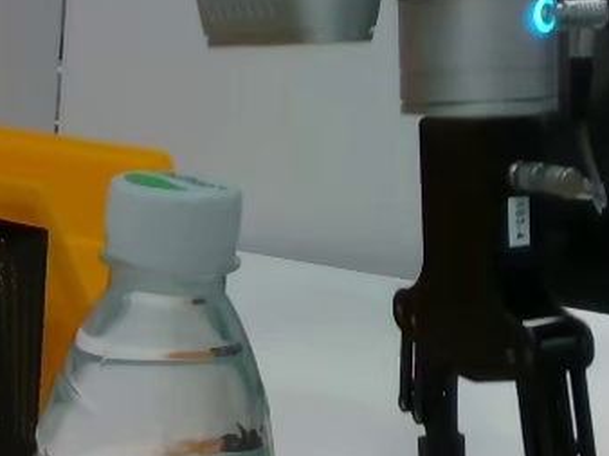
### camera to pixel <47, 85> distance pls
91.8 cm

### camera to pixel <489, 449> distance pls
56.9 cm

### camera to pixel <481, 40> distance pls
35.7 cm

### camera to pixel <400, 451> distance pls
55.7 cm

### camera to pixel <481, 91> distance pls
36.0 cm

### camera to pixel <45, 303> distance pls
51.8 cm

